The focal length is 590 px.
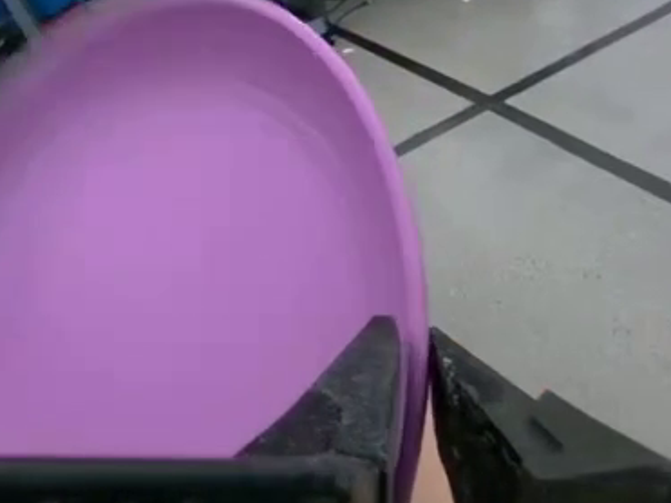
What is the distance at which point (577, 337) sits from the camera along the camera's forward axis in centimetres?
127.5

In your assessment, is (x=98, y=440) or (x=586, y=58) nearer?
(x=98, y=440)

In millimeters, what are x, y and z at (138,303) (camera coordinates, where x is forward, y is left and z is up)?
(169, 56, -15)

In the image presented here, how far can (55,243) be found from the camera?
18.2 centimetres

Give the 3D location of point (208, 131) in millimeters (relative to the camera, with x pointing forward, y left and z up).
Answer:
(160, 35, 33)

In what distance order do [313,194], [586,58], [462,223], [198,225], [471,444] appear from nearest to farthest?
[471,444] < [313,194] < [198,225] < [462,223] < [586,58]

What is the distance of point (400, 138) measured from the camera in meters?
2.011

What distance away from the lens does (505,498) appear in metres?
0.065

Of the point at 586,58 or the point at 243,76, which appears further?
the point at 586,58

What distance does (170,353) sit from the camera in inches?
6.42

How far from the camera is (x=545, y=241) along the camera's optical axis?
1.502m

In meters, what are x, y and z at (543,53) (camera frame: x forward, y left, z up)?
(2.196, -0.798, 0.760)

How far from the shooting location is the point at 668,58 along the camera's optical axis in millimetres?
1976

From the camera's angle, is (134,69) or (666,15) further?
(666,15)

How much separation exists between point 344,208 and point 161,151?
0.066 m

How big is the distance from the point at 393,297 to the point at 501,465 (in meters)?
0.055

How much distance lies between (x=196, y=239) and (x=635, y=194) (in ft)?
5.353

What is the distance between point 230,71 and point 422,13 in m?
2.834

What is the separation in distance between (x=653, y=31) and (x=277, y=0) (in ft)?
5.086

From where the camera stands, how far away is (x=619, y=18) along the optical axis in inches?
88.51

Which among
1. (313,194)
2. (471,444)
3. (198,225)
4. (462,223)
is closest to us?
(471,444)

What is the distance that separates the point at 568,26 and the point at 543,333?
1.554 metres

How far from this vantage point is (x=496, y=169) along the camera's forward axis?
176.6 centimetres
